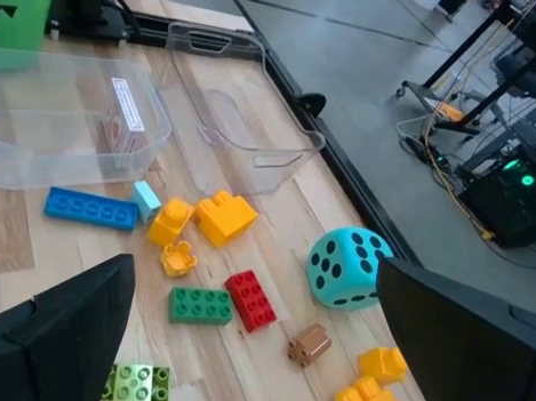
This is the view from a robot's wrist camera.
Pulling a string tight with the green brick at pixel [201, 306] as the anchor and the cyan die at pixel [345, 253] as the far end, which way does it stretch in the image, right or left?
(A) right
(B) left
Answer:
(A)
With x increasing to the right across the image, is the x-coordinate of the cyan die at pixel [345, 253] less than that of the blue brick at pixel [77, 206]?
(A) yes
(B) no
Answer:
(B)
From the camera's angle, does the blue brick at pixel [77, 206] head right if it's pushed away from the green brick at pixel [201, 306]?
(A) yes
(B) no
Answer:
(B)
